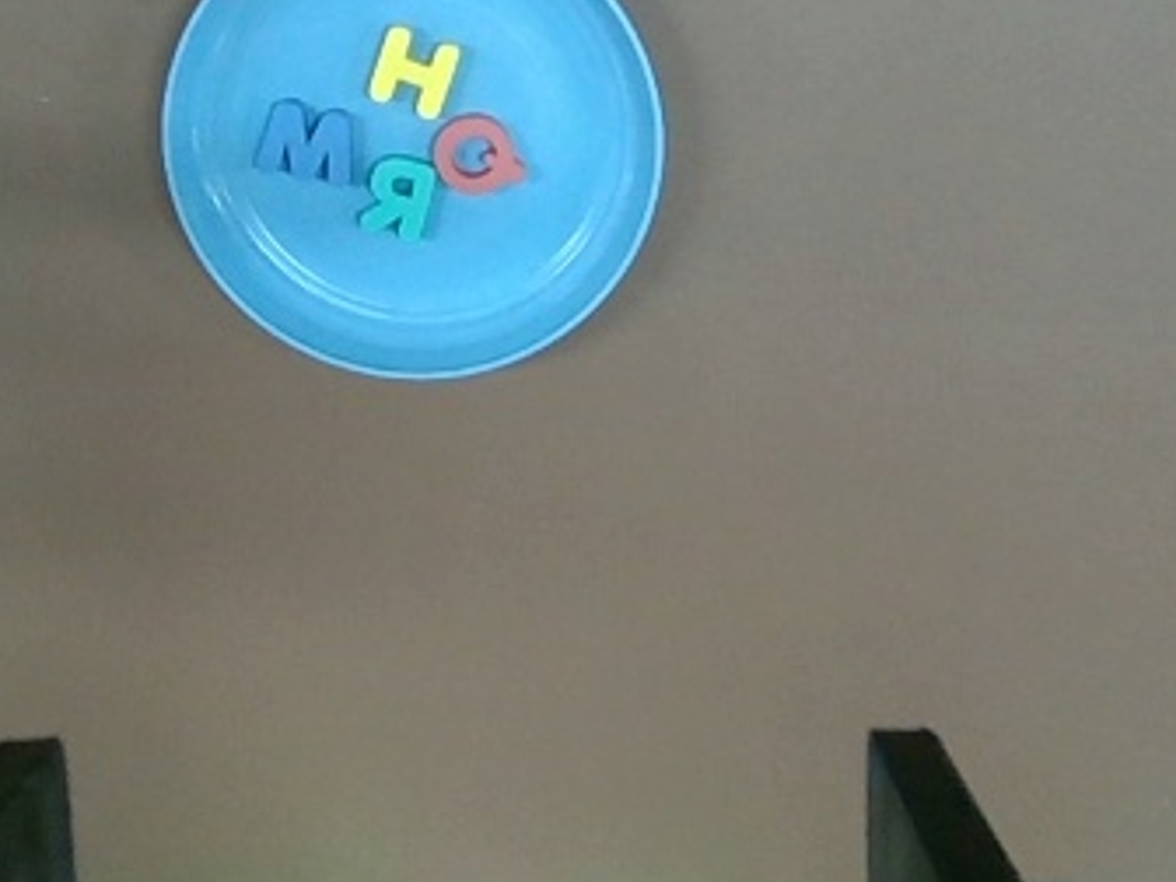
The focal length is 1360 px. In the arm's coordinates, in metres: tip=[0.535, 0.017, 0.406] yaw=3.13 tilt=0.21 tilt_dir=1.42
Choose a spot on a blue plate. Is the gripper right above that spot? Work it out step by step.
Blue plate: at (407, 96)
Going straight down, the gripper lands at: (553, 82)
Gap right in the image ≈ -0.059 m
Gap up in the image ≈ -0.005 m
Image right, in the arm's axes = (cos(yaw), sin(yaw)) = (cos(3.13), sin(3.13)) = (-1.000, 0.012)
Image up, in the arm's axes = (-sin(yaw), cos(yaw)) = (-0.012, -1.000)
Move = gap right * image right + gap up * image up = -0.059 * (-1.000, 0.012) + (-0.005) * (-0.012, -1.000) = (0.059, 0.004) m
New position = tip + move = (0.535, 0.017) + (0.059, 0.004) = (0.594, 0.021) m
Distance to move = sqrt(0.059^2 + 0.004^2) = 0.059 m
Lined up (within 0.02 m)? 0.059 >= 0.02, so no
